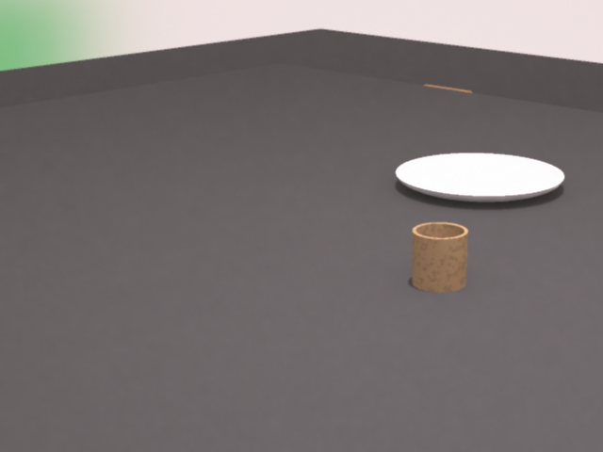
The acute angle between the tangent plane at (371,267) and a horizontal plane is 0°.
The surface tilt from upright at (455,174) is 89°.
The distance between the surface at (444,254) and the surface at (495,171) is 29.0 cm.
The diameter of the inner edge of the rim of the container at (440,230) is 3.0 cm.
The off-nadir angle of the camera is 73°.
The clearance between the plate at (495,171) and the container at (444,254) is 14.5 cm.
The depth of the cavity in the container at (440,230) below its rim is 2.6 cm.
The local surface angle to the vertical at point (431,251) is 0°.
